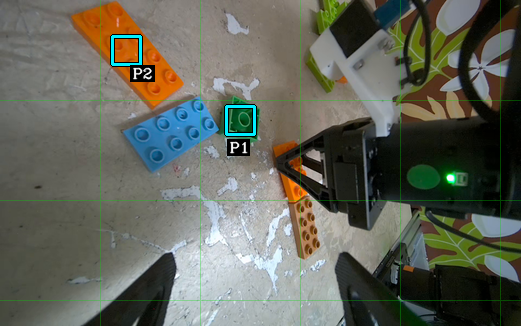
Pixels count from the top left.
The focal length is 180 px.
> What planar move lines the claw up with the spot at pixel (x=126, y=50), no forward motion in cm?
Left: 9.1 centimetres; up: 9.4 centimetres.
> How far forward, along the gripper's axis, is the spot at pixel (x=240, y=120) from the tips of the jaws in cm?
10.9 centimetres.
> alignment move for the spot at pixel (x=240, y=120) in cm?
Left: 1.6 centimetres; up: 4.1 centimetres.
